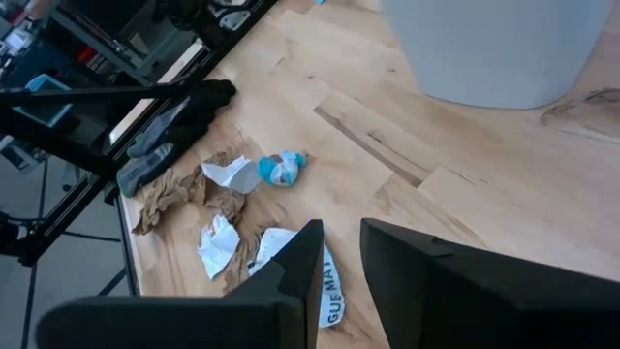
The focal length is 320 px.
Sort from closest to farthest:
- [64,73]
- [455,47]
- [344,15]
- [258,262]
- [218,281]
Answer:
[455,47] < [258,262] < [218,281] < [344,15] < [64,73]

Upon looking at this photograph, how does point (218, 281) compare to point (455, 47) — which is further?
point (218, 281)

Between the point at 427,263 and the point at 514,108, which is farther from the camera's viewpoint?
the point at 514,108

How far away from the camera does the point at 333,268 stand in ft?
0.98

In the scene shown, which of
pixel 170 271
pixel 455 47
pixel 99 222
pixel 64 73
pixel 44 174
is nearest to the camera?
pixel 455 47

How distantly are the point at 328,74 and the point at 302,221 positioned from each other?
0.745 feet

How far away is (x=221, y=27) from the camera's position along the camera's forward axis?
64.1 cm

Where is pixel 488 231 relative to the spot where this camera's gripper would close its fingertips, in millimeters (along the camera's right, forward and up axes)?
(138, 152, -27)

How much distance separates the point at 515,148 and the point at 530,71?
0.07 meters

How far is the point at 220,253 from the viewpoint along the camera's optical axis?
1.299 feet

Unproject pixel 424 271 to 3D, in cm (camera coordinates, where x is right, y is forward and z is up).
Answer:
(2.4, 6.7, -2.0)

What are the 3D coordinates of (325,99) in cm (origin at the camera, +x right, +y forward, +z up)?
(1.9, 43.9, 10.8)

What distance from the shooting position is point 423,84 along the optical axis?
343mm

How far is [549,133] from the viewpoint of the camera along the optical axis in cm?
27.1

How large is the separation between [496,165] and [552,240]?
0.250 feet

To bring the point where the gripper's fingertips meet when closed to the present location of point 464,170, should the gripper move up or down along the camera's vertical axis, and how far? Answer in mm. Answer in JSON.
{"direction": "up", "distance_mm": 25}

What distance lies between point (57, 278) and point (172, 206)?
2.57 metres

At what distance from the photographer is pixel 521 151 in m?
0.28

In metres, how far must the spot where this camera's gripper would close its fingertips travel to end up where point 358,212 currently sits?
0.23

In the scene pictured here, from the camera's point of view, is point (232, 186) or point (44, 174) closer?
point (232, 186)

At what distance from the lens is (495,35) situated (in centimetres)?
23.8

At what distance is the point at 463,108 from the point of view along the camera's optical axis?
0.33 metres

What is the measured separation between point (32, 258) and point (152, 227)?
1.319 ft

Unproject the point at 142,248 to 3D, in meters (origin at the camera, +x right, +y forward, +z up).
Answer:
(-0.270, 0.499, -0.115)

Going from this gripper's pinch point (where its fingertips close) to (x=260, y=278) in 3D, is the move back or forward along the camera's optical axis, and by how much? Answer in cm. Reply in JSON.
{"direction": "back", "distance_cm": 4.2}

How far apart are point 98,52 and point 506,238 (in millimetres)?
2819

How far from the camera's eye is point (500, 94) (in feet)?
0.94
